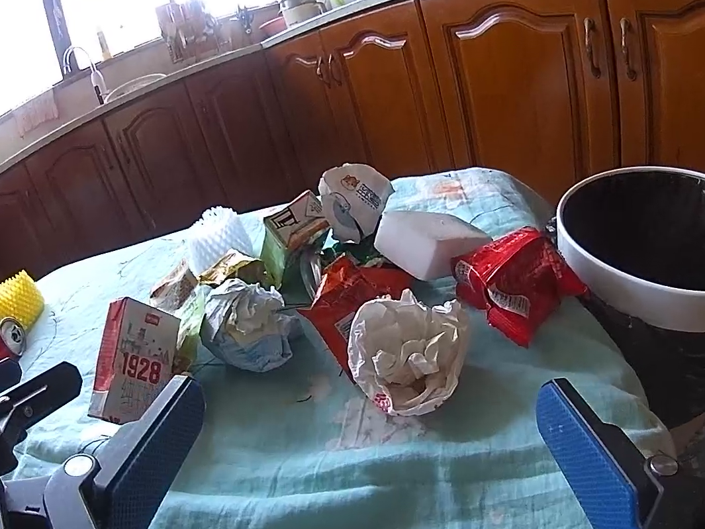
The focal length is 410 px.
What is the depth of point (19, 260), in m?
1.119
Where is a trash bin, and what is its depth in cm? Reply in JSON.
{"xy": [671, 245], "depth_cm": 33.1}
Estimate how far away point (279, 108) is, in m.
1.594
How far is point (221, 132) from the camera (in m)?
1.490
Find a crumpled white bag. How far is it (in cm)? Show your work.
Pixel: (410, 351)
Edge pixels: (347, 342), (462, 365)
Size in pixels = √((462 - 347)² + (365 - 342)²) = 117 px
Real size ≈ 6.0 cm
Distance from the camera = focal length · real size / size in pixels = 410 · 6.0 / 117 = 21.0 cm
